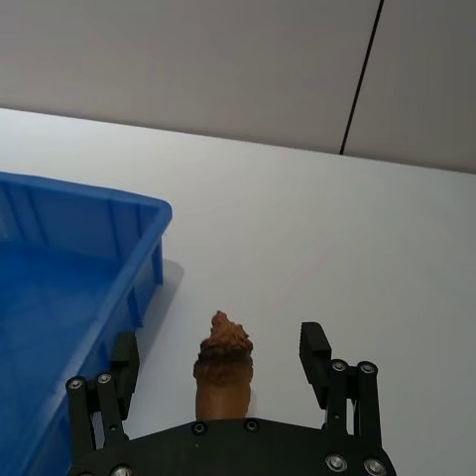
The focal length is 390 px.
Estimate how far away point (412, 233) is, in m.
0.392
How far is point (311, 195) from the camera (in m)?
0.437
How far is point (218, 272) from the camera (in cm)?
34.9
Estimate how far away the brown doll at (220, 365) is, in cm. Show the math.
Physical size: about 3.3 cm
Opposite edges: (193, 365), (253, 365)
Apparent size = 253 - 193 = 60 px
Depth = focal length * physical size / apparent size = 390 * 3.3 / 60 = 21.4 cm
